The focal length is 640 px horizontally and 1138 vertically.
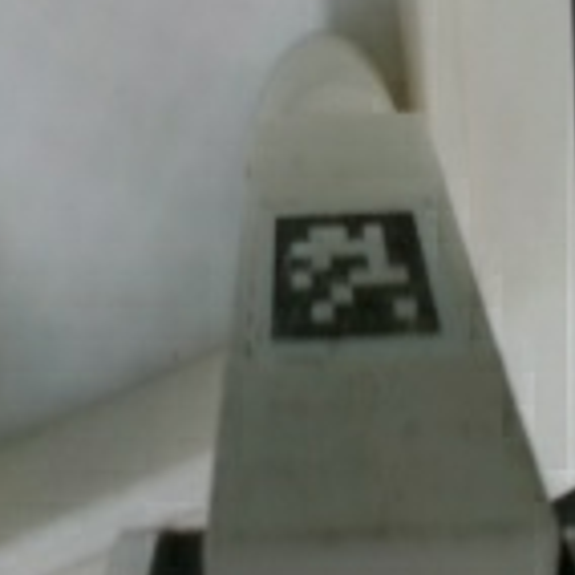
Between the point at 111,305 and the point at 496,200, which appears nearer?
the point at 496,200

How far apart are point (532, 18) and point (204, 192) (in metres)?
0.072

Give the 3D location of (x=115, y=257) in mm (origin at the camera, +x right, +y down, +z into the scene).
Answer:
(-39, -4, 147)

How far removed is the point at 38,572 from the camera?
0.440 ft

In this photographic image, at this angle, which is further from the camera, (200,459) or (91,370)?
(91,370)

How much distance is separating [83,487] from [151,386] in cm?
2.1

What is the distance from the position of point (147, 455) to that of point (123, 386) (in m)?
0.022

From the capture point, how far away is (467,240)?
121 millimetres

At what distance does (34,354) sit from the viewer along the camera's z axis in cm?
15.1

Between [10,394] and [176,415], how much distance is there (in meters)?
0.042

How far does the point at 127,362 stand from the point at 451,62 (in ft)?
0.276

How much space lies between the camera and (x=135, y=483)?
0.131 metres

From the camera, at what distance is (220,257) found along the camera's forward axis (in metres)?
0.147

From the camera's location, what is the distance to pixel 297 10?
0.446ft

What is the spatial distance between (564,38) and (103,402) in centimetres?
10.9

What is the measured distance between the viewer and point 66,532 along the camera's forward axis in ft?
0.435

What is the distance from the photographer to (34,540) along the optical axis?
13.3 cm

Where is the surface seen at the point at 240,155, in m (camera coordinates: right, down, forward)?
(-0.010, -0.017, 0.142)

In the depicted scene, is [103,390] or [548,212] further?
[103,390]

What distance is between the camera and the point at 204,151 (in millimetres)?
142

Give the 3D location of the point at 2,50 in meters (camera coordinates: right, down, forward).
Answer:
(-0.060, -0.028, 0.136)
